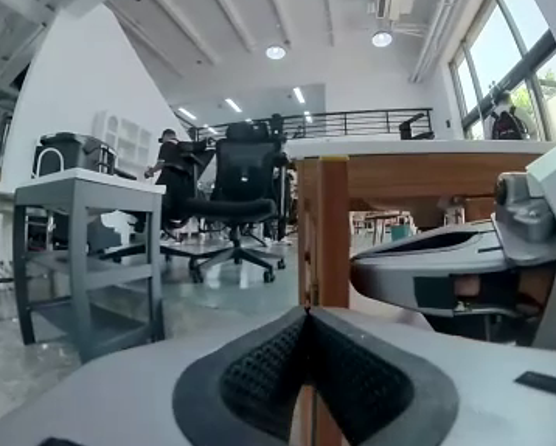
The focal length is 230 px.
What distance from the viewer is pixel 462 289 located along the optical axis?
0.329 ft

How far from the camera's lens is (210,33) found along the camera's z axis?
6137 mm

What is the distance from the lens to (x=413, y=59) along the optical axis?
5617 millimetres

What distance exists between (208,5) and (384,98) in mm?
6016

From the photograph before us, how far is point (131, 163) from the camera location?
142.17 inches

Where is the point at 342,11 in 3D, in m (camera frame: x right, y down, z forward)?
(1.701, -5.948, 4.900)

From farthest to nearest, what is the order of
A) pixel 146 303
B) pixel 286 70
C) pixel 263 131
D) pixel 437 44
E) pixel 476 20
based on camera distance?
pixel 286 70
pixel 437 44
pixel 476 20
pixel 263 131
pixel 146 303

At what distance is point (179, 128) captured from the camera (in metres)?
4.914

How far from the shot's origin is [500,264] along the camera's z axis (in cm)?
8.5

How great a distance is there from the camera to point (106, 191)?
75.0cm

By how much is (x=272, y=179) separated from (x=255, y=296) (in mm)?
907

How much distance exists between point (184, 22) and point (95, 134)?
5.180m

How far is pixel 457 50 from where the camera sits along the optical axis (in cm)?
400.3

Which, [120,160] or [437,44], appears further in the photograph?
[437,44]

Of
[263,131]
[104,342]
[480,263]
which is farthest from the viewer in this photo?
[263,131]

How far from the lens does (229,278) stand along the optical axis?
1.438m

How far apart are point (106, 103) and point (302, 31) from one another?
20.341 feet

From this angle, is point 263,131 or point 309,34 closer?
point 263,131

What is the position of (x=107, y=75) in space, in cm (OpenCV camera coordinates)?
(-279.9, -225.6, 292.3)

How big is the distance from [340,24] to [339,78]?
170.9 cm

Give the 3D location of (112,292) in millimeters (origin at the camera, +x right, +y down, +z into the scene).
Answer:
(-880, 385, 1124)

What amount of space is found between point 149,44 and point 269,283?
8.660 metres

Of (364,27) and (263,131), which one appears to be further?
(364,27)
